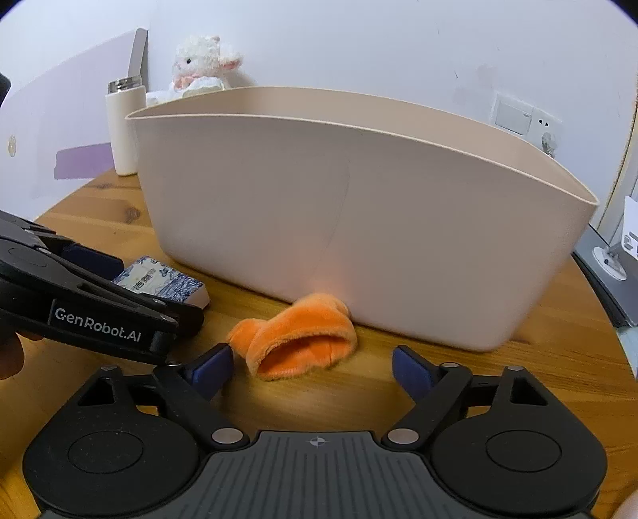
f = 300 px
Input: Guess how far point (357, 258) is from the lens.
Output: Point (357, 258) has a depth from the camera of 0.141 meters.
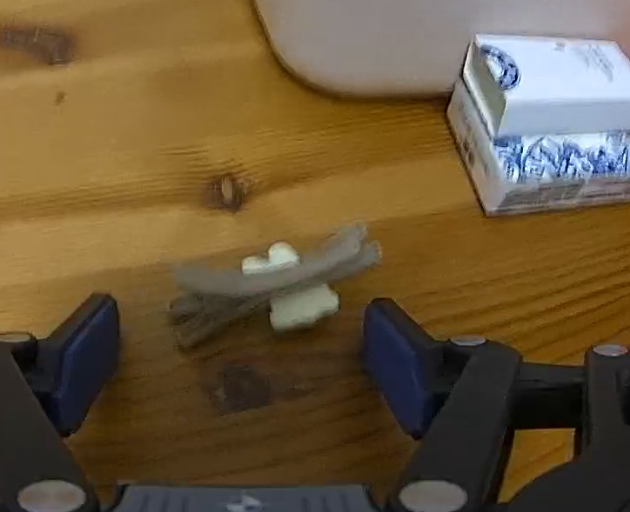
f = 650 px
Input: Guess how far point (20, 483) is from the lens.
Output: Point (20, 483) has a depth from the camera of 0.064 meters.
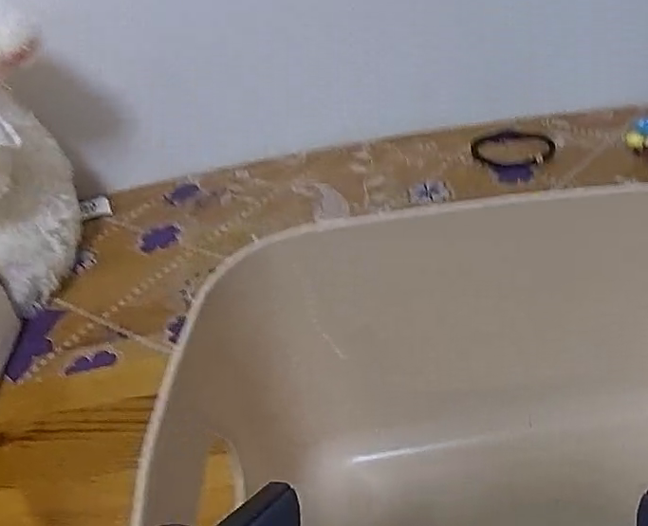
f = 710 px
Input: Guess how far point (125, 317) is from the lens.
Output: Point (125, 317) has a depth from the camera of 0.431 meters.
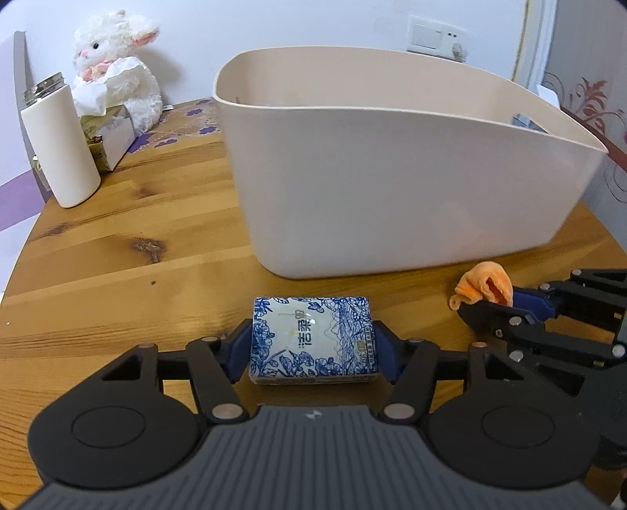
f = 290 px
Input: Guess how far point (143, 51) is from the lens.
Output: Point (143, 51) has a depth from the camera of 0.367 meters.
